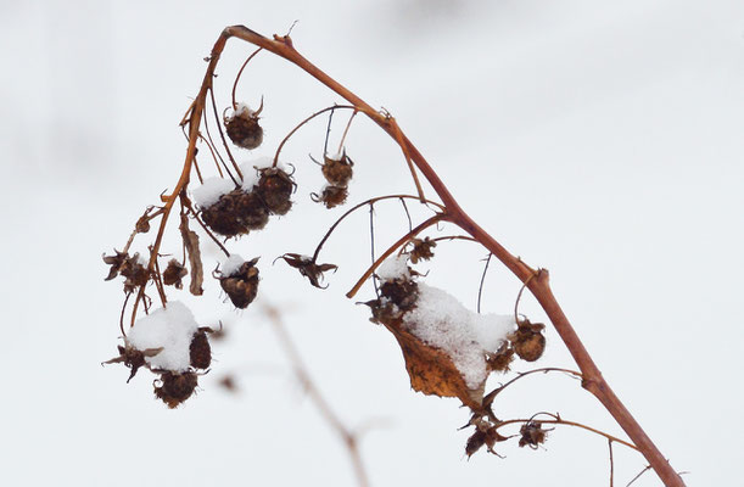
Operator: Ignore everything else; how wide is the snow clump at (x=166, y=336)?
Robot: around 0.9 in
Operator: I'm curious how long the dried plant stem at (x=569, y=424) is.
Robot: around 1.8 in
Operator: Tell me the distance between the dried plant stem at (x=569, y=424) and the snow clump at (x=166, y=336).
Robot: around 5.0 in
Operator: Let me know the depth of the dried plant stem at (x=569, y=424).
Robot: around 14.7 in
